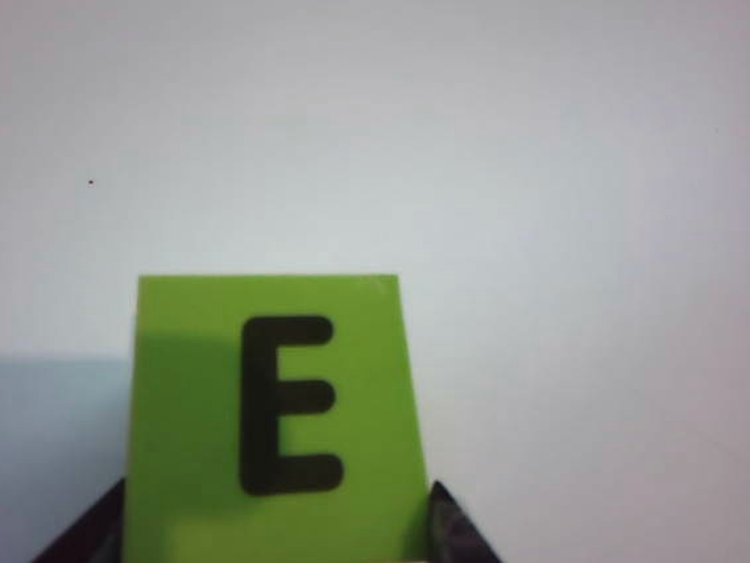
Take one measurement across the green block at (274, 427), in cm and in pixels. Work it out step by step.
Physical span ≈ 4.8 cm
Edges: (132, 427), (417, 427)
Span in pixels = 417 − 132 = 285 px
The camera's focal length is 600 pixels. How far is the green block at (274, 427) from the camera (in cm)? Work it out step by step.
Distance from the camera = focal length × physical span ÷ span in pixels = 600 × 4.8 ÷ 285 = 10.1 cm
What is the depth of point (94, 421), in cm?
14.5
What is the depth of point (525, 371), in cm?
16.9
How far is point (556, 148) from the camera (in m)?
0.21
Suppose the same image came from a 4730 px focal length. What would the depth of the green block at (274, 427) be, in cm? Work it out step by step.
Distance from the camera = focal length × physical span ÷ span in pixels = 4730 × 4.8 ÷ 285 = 79.7 cm
